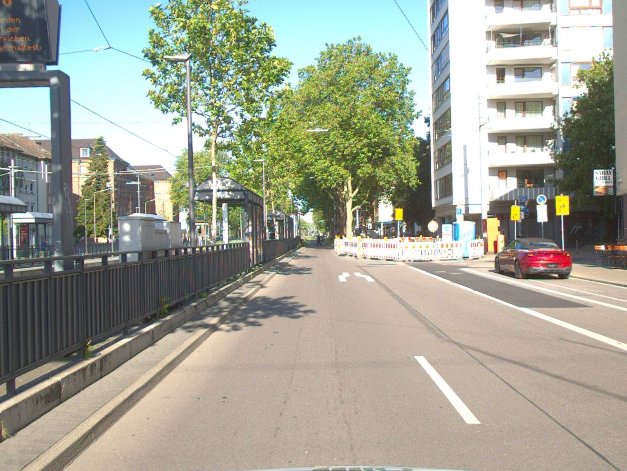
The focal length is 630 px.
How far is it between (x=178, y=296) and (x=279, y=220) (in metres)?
37.9

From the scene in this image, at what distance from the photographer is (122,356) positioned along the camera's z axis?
6.96 meters

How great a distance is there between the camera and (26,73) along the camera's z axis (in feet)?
20.3

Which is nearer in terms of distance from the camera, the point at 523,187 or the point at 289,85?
the point at 289,85

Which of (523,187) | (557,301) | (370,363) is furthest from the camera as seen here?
(523,187)

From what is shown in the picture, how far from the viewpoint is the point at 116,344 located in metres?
6.96

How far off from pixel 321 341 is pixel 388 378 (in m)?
2.29

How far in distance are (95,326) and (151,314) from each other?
2.04 metres

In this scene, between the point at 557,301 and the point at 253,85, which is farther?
the point at 253,85

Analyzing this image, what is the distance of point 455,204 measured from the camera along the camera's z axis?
177 ft

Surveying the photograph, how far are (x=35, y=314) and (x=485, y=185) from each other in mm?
51193

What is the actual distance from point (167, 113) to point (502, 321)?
10.5 m

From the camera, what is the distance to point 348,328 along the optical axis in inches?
406

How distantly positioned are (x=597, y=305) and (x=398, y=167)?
161ft

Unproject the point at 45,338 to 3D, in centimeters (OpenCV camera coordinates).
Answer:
(-226, 83, 540)

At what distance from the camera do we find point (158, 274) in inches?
360

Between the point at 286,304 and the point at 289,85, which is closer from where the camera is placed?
the point at 286,304

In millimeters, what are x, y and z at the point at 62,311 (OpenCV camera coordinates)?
(-2272, 651, 5802)

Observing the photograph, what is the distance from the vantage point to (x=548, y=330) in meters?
10.2

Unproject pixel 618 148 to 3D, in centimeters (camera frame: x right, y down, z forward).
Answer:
(1324, -357, 2715)

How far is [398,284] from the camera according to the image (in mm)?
19679

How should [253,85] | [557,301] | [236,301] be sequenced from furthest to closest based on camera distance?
[253,85] → [557,301] → [236,301]

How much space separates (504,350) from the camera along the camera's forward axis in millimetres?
8501
